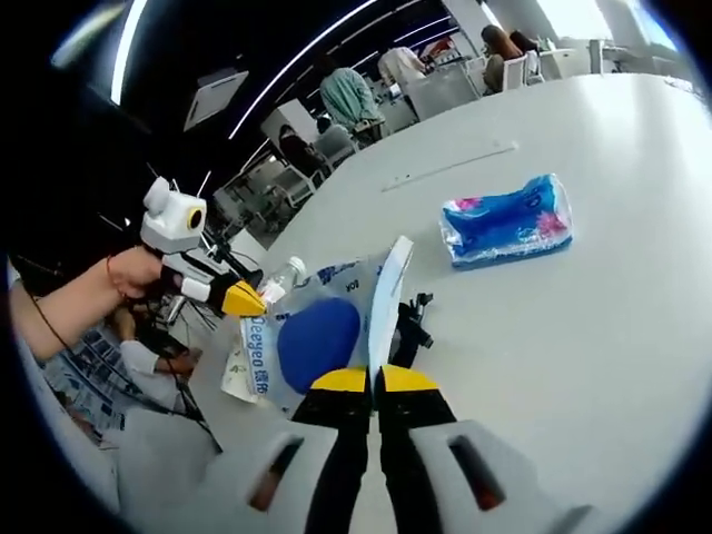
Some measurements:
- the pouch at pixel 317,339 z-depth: 7 inches
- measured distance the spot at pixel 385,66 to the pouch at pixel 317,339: 110 inches
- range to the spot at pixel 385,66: 75 inches
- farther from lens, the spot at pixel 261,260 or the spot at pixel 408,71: the spot at pixel 408,71
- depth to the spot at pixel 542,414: 4 inches
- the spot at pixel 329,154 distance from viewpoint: 112 inches
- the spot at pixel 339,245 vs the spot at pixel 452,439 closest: the spot at pixel 452,439
